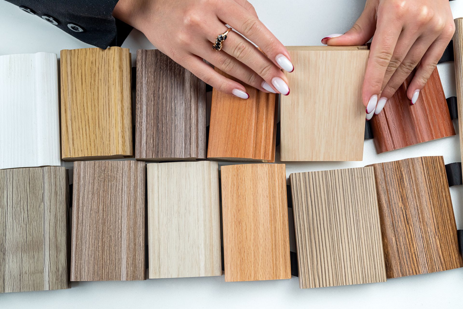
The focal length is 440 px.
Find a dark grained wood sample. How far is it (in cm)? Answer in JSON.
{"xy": [108, 221], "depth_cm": 37.6}
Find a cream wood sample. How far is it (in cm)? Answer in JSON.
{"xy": [184, 220], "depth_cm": 37.6}
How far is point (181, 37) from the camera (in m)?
0.341
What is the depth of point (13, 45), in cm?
42.2
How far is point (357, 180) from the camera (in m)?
0.374
